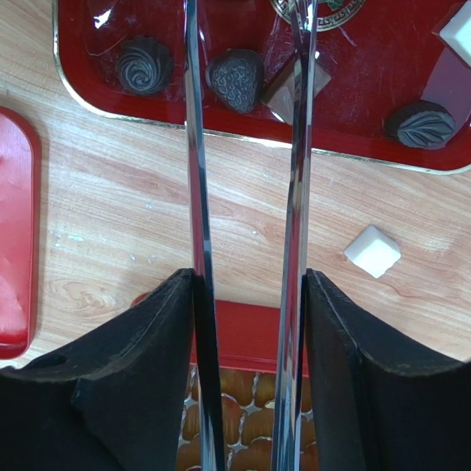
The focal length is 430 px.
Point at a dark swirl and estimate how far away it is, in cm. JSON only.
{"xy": [144, 66], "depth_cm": 21.1}
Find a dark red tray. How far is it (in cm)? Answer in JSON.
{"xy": [77, 100], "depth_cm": 21.6}
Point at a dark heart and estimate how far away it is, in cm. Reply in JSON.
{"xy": [237, 79], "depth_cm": 21.7}
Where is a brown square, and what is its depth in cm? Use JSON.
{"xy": [281, 89], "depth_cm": 22.2}
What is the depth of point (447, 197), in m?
0.278
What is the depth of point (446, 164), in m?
0.247
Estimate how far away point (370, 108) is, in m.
0.244
